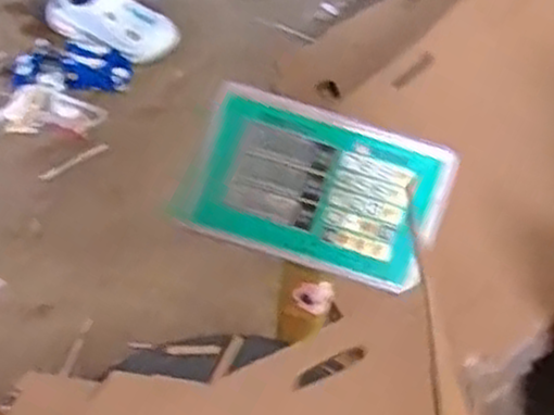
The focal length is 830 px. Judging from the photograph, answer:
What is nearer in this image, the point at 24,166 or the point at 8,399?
the point at 8,399

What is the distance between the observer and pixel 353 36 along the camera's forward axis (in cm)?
153.4

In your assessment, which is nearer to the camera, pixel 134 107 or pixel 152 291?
pixel 152 291

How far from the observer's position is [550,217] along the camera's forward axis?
3.468 feet

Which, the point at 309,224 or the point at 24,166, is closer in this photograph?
the point at 309,224

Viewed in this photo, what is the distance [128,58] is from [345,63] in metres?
0.390

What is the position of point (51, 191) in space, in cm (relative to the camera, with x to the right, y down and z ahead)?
(-34.5, -2.1, 130.3)

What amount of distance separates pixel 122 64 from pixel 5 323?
0.583 metres

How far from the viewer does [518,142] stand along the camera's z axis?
114.3cm

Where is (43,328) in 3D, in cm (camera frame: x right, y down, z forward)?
(-30.1, 15.8, 107.6)

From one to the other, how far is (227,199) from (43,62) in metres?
0.777

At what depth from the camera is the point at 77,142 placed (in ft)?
4.559

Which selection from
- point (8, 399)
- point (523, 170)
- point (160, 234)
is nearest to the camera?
point (8, 399)

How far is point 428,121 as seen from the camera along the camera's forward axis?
122.9 cm

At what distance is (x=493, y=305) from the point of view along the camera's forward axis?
100.5 cm

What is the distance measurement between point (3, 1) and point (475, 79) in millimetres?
1032

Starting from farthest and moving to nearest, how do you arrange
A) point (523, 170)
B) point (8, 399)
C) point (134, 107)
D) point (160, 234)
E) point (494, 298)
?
point (134, 107), point (160, 234), point (523, 170), point (494, 298), point (8, 399)

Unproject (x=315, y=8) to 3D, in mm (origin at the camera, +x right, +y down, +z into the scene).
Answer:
(84, -415, 1807)

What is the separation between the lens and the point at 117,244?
1.247 metres

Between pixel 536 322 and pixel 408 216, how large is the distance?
10.85 inches

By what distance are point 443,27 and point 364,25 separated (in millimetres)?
242

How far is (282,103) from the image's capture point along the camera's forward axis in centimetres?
83.6

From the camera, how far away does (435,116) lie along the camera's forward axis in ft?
4.021
